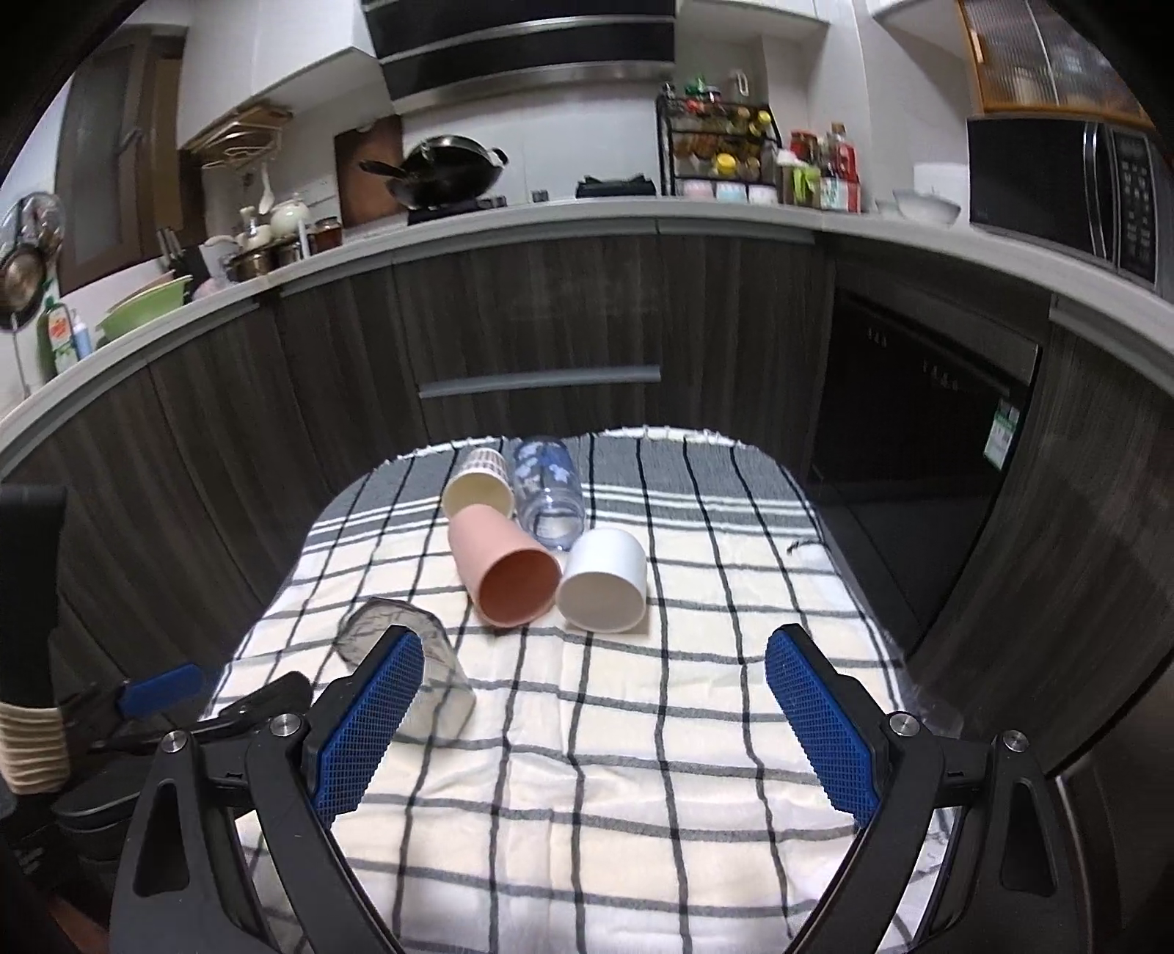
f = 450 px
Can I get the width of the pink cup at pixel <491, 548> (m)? approx. 0.062 m
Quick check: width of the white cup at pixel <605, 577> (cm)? approx. 6.0 cm
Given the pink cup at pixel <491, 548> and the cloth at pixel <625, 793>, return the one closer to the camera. the cloth
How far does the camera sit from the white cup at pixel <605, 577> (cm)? approx. 31.2 cm
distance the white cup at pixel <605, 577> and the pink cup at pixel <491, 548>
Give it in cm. approx. 8.9 cm
